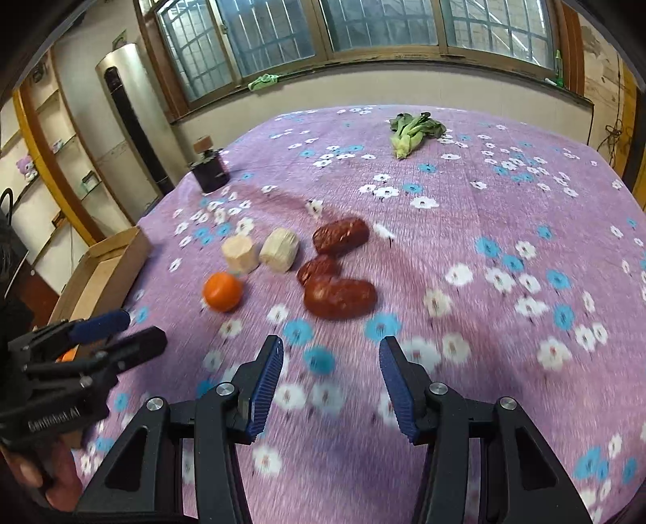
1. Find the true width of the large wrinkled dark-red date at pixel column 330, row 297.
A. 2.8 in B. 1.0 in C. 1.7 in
B
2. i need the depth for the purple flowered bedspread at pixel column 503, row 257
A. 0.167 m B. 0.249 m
A
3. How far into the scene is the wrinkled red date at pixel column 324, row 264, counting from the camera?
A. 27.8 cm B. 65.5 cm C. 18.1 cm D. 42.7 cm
C
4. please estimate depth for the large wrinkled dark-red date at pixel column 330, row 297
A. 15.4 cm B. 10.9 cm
A
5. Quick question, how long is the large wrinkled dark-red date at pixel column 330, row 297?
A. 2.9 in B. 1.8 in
B
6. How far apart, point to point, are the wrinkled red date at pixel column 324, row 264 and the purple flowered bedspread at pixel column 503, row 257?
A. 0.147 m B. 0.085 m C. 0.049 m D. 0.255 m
A
